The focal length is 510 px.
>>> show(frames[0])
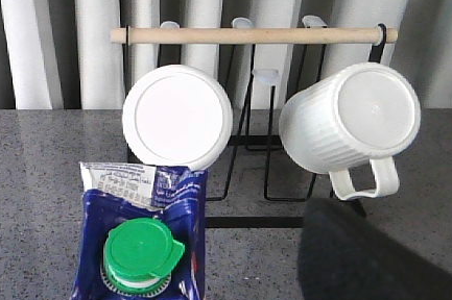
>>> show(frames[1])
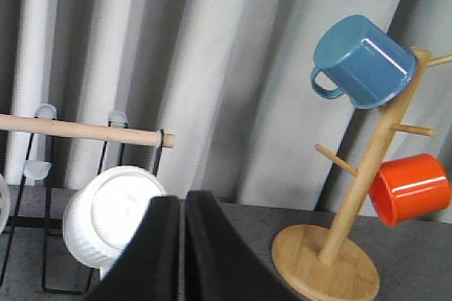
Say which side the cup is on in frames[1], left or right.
right
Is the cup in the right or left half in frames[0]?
right
